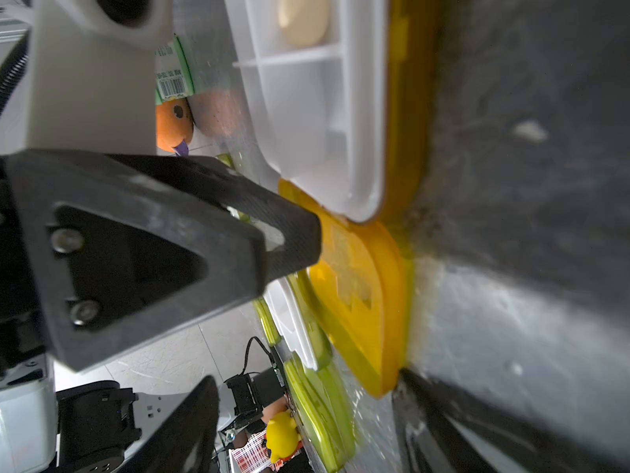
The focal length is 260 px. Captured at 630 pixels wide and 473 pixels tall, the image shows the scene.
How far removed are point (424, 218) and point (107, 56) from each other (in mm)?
112

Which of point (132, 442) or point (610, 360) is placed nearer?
point (610, 360)

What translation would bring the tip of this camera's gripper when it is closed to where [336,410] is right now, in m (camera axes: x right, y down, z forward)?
(0.016, 0.068, 0.099)

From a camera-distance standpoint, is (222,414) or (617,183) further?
(222,414)

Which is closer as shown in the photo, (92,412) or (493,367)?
(493,367)

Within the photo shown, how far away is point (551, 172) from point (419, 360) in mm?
66

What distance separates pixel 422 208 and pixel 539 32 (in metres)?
0.034

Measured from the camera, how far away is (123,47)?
9.0 cm

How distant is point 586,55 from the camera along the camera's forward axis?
0.109 feet

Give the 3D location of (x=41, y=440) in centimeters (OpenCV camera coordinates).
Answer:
(-22.8, 15.8, 21.5)

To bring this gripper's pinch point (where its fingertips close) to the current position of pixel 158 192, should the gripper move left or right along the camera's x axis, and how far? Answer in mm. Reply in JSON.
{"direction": "left", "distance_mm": 41}

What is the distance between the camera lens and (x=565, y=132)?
37mm

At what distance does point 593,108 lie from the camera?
0.112 feet

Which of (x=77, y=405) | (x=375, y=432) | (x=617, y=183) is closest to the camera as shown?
(x=617, y=183)

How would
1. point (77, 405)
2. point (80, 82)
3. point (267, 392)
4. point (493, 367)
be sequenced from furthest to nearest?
point (267, 392) > point (77, 405) > point (80, 82) > point (493, 367)

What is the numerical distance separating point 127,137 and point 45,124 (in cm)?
2.2

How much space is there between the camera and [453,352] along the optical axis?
0.072 meters

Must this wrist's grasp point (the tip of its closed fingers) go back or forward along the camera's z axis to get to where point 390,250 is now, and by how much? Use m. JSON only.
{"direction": "back", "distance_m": 0.021}

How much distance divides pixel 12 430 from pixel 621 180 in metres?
0.331

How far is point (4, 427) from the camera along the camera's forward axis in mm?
182

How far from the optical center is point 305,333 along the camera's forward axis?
0.165 metres

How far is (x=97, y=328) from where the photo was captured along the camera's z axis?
0.084 meters

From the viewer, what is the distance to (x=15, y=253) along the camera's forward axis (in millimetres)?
85

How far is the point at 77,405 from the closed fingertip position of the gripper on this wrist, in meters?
0.415

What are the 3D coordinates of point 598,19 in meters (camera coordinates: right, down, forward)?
(0.033, -0.024, 0.032)

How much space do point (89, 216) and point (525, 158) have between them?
109mm

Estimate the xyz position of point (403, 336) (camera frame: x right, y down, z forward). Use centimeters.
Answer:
(2.8, 3.0, 8.5)
